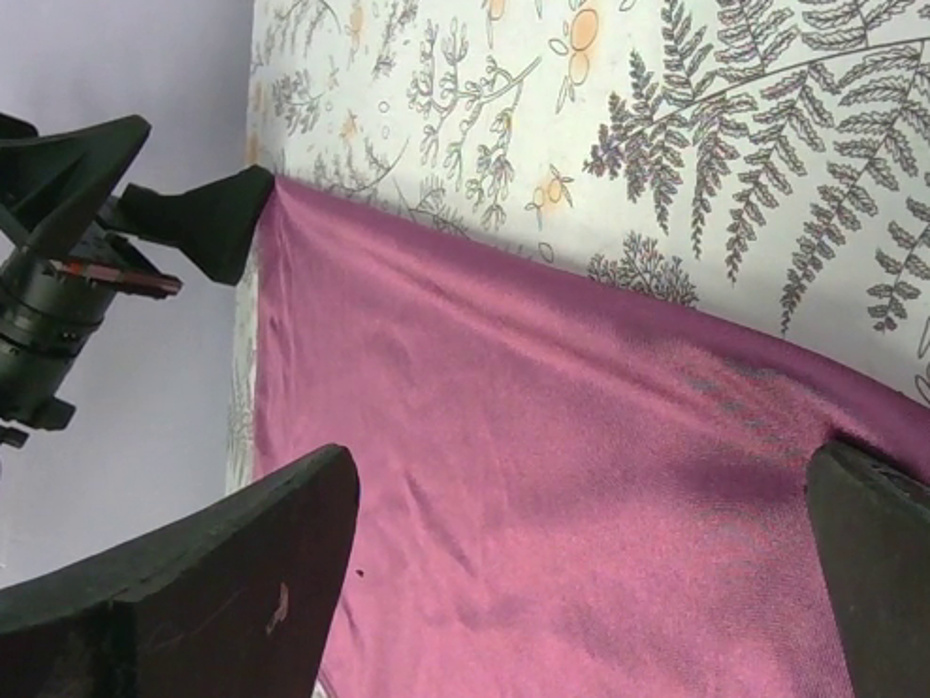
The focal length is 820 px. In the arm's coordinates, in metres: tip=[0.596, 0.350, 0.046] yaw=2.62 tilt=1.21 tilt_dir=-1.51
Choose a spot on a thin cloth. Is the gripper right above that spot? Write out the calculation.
Thin cloth: at (582, 651)
Going straight down, the gripper lands at: (734, 448)
Offset right in the image ≈ -0.060 m
Offset up in the image ≈ -0.059 m
Image right, in the arm's axes = (cos(yaw), sin(yaw)) = (cos(2.62), sin(2.62)) = (-0.867, 0.498)
Image up, in the arm's axes = (-sin(yaw), cos(yaw)) = (-0.498, -0.867)
Move = offset right * image right + offset up * image up = -0.060 * (-0.867, 0.498) + (-0.059) * (-0.498, -0.867) = (0.081, 0.021) m
New position = tip + move = (0.596, 0.350) + (0.081, 0.021) = (0.677, 0.371) m
Distance to move = sqrt(0.081^2 + 0.021^2) = 0.084 m
Lined up (within 0.02 m)? 0.084 >= 0.02, so no
